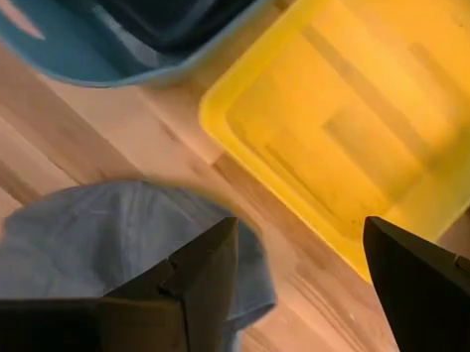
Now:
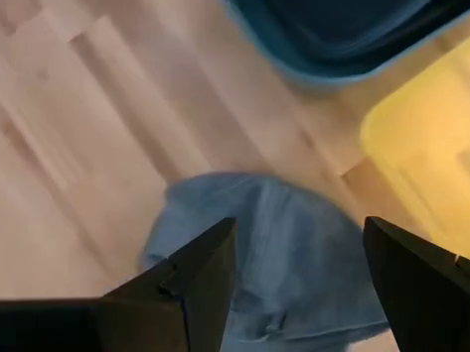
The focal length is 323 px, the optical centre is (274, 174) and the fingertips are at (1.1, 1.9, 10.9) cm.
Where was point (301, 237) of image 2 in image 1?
[177, 236]
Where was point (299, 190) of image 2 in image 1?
[163, 189]
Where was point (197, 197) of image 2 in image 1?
[54, 216]
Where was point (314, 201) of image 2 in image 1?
[181, 198]
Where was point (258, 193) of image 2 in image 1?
[119, 201]
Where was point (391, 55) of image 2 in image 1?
[223, 25]
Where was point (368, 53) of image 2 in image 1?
[201, 30]
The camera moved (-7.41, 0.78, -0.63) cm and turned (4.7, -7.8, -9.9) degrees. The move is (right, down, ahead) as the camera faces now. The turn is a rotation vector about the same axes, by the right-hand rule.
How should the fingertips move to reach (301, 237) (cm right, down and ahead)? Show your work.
Match in image 1: (177, 236)
Lens distortion: small
Without the rotation = (177, 236) rotated by (-4.7, 7.8, 9.9) degrees = (211, 248)
Disparity in x = 211 - 301 = -90 px
Pixels from centre = 211 - 274 = -63 px
Depth = (focal length · move right - pixels from centre · move ahead) / disparity = (323 · (-7.41) - (-63) · (-0.63)) / (-90) = (-2393.43 - 39.69) / (-90) = -2433.12 / (-90) = 27.0 cm
Right of the camera = (x - centre x) · depth / focal length = (301 - 274) · 27.0 / 323 = 2.3 cm
Down from the camera = (y - centre y) · depth / focal length = (237 - 174) · 27.0 / 323 = 5.3 cm
From the fingertips = (right, down, depth) - fingertips = (2.3, 5.3, 27.0) - (1.1, 1.9, 10.9) = (1.2, 3.4, 16.1) cm
Between the fingers? no
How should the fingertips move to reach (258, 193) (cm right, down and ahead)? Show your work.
Match in image 1: (119, 201)
Lens distortion: small
Without the rotation = (119, 201) rotated by (-4.7, 7.8, 9.9) degrees = (165, 203)
Disparity in x = 165 - 258 = -93 px
Pixels from centre = 165 - 274 = -109 px
Depth = (focal length · move right - pixels from centre · move ahead) / disparity = (323 · (-7.41) - (-109) · (-0.63)) / (-93) = (-2393.43 - 68.67) / (-93) = -2462.1 / (-93) = 26.5 cm
Right of the camera = (x - centre x) · depth / focal length = (258 - 274) · 26.5 / 323 = -1.3 cm
Down from the camera = (y - centre y) · depth / focal length = (193 - 174) · 26.5 / 323 = 1.6 cm
From the fingertips = (right, down, depth) - fingertips = (-1.3, 1.6, 26.5) - (1.1, 1.9, 10.9) = (-2.4, -0.3, 15.6) cm
Between the fingers? no
